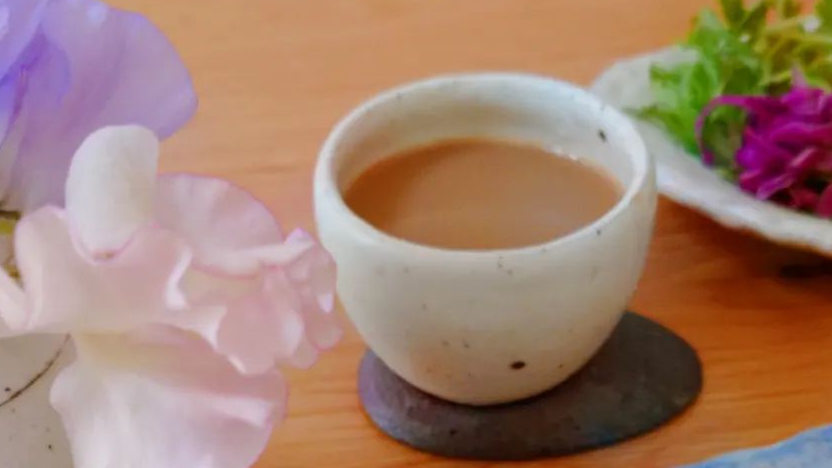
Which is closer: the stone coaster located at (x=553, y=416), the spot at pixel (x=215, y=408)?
the spot at pixel (x=215, y=408)
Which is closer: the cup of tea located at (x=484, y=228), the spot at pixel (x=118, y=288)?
the spot at pixel (x=118, y=288)
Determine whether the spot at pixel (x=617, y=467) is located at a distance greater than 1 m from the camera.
no
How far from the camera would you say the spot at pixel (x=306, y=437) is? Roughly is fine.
about 51 cm
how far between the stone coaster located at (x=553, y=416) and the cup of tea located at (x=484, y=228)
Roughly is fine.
about 5 cm
